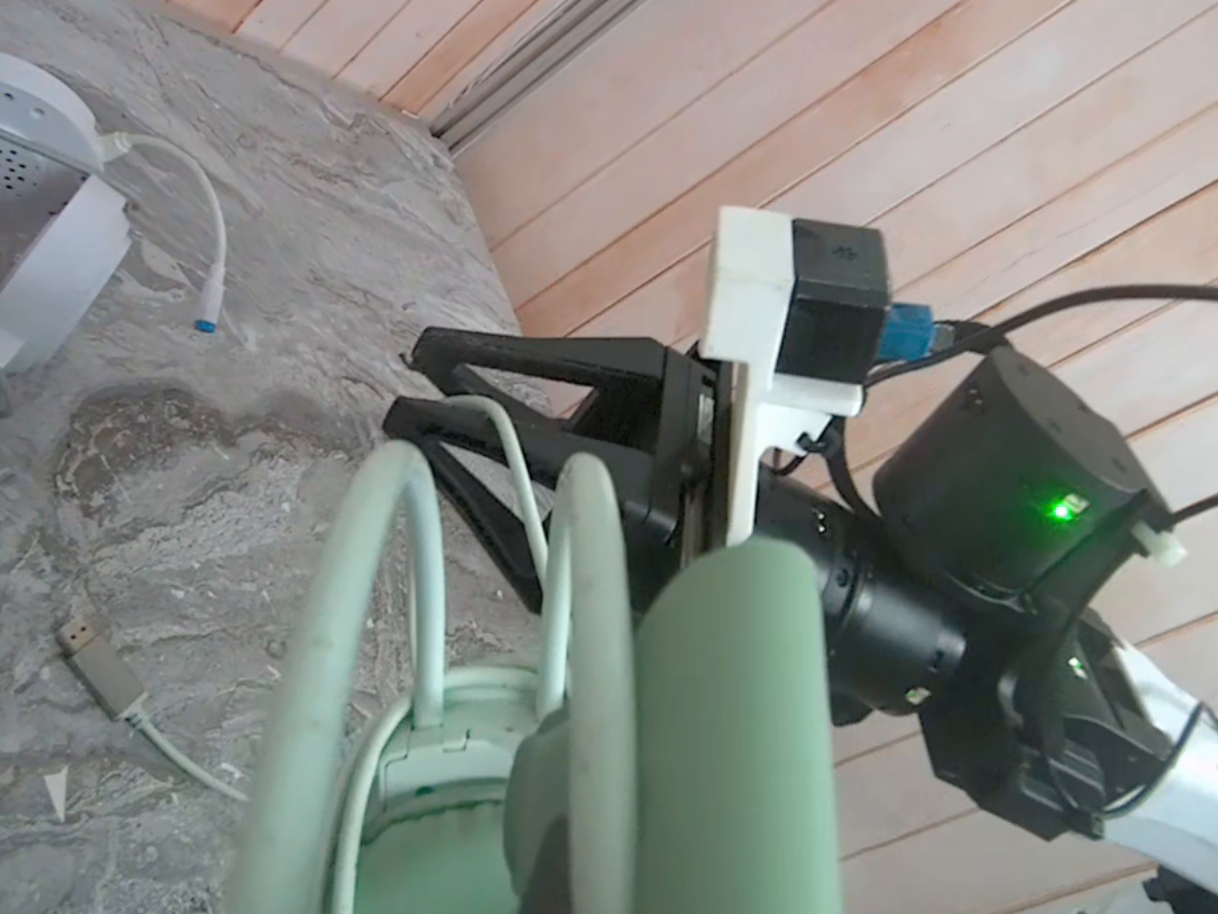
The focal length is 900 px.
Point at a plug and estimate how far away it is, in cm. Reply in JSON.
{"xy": [102, 671], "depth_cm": 41.4}
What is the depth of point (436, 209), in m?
0.896
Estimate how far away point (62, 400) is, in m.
0.460
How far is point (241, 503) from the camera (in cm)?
52.3
